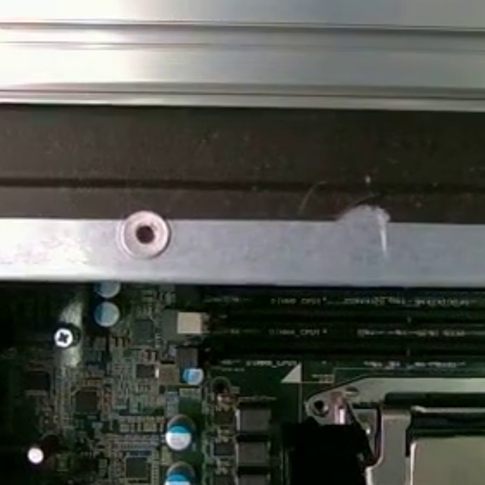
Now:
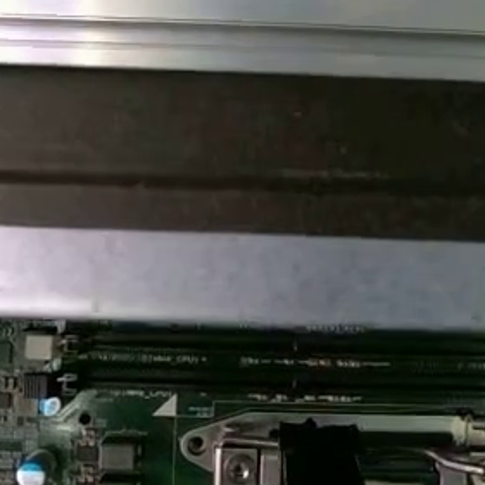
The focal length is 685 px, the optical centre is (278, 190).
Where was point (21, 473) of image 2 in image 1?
[170, 435]
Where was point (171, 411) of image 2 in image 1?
[297, 378]
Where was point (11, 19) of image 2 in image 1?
[129, 25]
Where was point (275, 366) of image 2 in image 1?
[388, 337]
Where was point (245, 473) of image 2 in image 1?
[367, 431]
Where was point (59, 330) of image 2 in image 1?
[202, 308]
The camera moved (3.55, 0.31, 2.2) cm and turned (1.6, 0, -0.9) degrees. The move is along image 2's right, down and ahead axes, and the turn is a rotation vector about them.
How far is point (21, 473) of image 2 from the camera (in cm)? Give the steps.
Match in image 1: (170, 435)
Lens distortion: small
Corrected for the turn = (170, 435) rotated by (-1.6, 0, 0.9) degrees = (165, 455)
Parallax in x = 165 - 21 = 144 px
Pixels from centre = 165 - 278 = -113 px
Depth = (focal length × move right - pixels from centre × move ahead) / parallax = (685 × 3.55 - (-113) × 2.2) / 144 = (2431.75 - (-248.6)) / 144 = 2680.35 / 144 = 18.6 cm
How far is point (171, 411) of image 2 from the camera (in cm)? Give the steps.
Match in image 1: (297, 378)
Lens distortion: small
Corrected for the turn = (297, 378) rotated by (-1.6, 0, 0.9) degrees = (294, 399)
Parallax in x = 294 - 171 = 123 px
Pixels from centre = 294 - 278 = 16 px
Depth = (focal length × move right - pixels from centre × move ahead) / parallax = (685 × 3.55 - 16 × 2.2) / 123 = (2431.75 - 35.2) / 123 = 2396.55 / 123 = 19.5 cm
